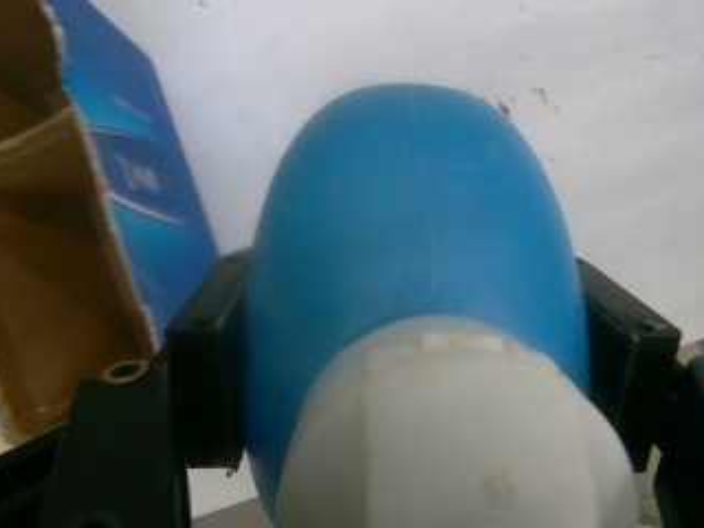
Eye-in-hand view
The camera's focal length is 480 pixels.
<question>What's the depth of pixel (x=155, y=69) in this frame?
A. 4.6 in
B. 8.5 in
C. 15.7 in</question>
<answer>C.</answer>
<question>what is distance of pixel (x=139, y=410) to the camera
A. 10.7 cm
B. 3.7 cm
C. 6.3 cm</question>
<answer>C.</answer>
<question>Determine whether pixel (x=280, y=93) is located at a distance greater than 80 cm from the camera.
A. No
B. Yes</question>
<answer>A.</answer>
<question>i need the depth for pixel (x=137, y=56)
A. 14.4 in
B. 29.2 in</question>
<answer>A.</answer>
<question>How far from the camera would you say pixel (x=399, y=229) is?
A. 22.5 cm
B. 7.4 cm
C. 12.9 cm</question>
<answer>B.</answer>
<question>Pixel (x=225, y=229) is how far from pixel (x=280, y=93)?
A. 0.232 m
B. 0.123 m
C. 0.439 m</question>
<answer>B.</answer>
